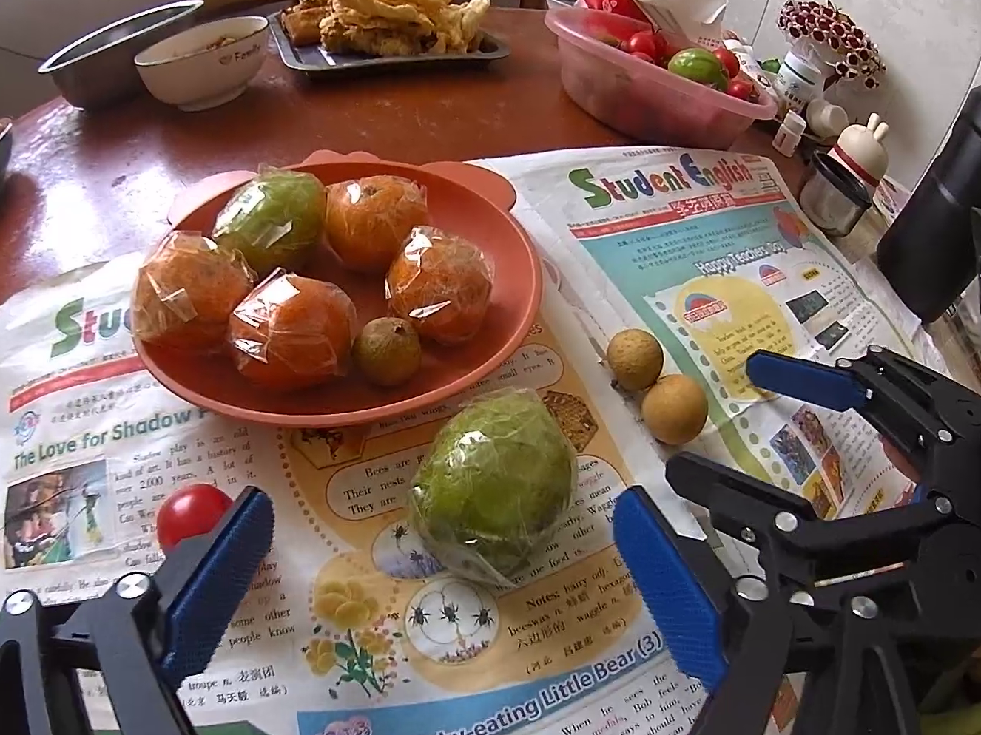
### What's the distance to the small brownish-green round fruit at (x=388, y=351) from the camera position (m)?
0.146m or so.

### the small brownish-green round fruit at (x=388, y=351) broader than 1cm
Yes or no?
yes

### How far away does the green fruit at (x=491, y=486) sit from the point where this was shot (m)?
About 0.107m from the camera.

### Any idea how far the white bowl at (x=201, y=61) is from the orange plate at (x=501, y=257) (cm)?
Roughly 26.5cm.

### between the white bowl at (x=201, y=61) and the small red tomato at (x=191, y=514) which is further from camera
It would be the white bowl.

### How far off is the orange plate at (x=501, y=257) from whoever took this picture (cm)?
I'd say 17.8cm.

